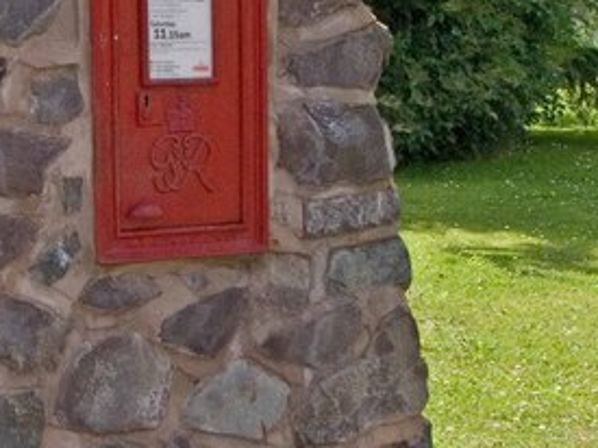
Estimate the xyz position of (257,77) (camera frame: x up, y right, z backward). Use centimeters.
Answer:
(37, -10, -468)

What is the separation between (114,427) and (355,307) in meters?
0.74

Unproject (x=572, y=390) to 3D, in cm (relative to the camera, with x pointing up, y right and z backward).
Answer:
(-69, 113, -783)

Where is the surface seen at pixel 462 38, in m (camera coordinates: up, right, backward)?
(1.73, 1.52, -17.56)

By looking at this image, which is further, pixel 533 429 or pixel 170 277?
pixel 533 429

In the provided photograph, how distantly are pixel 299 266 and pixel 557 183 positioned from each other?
38.5 feet

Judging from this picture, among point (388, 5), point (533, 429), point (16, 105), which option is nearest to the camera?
point (16, 105)

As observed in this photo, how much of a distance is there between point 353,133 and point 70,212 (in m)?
0.81

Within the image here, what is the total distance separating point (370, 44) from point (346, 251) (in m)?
0.54

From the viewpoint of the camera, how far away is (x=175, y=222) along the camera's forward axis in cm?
460

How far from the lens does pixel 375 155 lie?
4.86m

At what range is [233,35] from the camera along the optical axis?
15.3ft

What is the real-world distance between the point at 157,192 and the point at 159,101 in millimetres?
223

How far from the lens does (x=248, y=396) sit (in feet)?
15.4

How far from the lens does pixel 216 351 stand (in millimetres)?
4660

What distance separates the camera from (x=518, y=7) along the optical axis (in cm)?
1778

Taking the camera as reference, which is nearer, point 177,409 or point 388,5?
point 177,409

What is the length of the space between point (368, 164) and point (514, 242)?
772 centimetres

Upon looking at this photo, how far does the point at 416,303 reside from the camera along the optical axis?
9.92 metres

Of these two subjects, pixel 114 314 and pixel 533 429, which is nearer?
pixel 114 314

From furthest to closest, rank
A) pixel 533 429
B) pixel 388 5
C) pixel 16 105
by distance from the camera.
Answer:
pixel 388 5 > pixel 533 429 > pixel 16 105

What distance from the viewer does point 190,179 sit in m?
4.62

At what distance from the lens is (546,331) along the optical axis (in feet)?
30.1
